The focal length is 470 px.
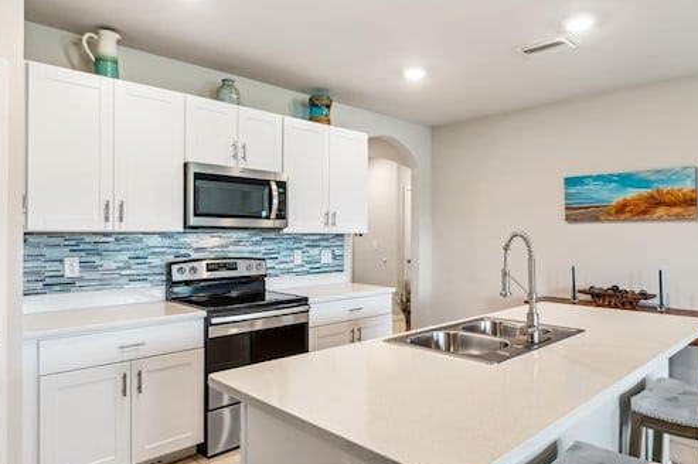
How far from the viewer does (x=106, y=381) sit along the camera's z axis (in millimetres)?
2436

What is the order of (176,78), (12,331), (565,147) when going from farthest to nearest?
(565,147), (176,78), (12,331)

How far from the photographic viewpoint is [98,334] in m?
2.41

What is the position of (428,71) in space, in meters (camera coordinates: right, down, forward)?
(0.58, -1.16, 3.39)

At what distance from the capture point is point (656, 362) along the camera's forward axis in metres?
1.55

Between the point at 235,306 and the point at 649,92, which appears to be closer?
the point at 235,306

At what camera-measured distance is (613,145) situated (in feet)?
12.4

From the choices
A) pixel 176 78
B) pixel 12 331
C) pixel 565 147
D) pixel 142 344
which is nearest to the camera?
pixel 12 331

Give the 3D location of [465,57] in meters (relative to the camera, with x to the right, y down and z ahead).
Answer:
(0.78, -1.17, 3.12)

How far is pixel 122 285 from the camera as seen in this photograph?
9.81ft

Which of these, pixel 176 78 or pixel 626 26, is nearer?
pixel 626 26

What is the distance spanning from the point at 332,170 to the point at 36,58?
198cm

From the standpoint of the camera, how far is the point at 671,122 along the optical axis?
3.47 metres

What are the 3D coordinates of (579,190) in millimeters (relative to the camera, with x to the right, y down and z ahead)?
(1995, -361, 3975)

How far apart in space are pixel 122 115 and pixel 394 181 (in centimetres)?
475

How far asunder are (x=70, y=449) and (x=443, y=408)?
2.03 metres

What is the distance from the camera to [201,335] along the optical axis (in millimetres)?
2757

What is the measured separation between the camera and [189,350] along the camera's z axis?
107 inches

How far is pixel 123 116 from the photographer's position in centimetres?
273

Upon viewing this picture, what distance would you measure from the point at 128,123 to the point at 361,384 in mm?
2162

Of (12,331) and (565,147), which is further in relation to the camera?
(565,147)

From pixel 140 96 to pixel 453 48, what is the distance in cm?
191

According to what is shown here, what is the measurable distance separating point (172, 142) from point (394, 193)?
4.47m
